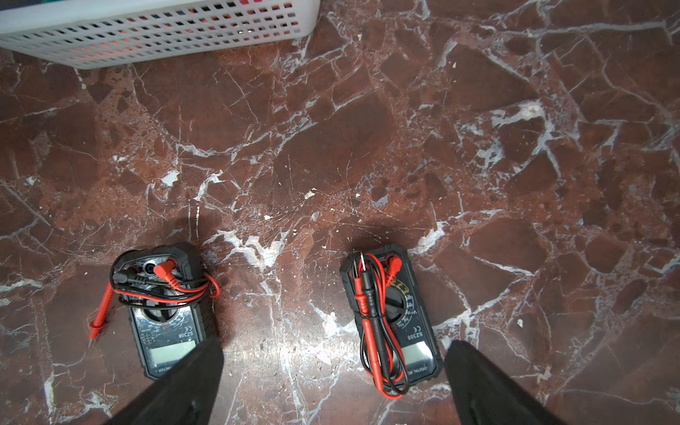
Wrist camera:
Between the surface at <52, 100> and the surface at <584, 94>, what's closest to the camera? Answer in a sentence.
Answer: It's the surface at <584, 94>.
Work out how far the surface at <583, 276> is from the camera's viewpoint. Tell me briefly.
Answer: 23.3 cm from the camera.
Is the surface at <84, 196> or the surface at <238, 25> the nearer one? Answer in a sentence.
Answer: The surface at <238, 25> is the nearer one.
Camera distance of the surface at <298, 335>? Answer in a sentence.
Answer: I'd estimate 25.3 cm.
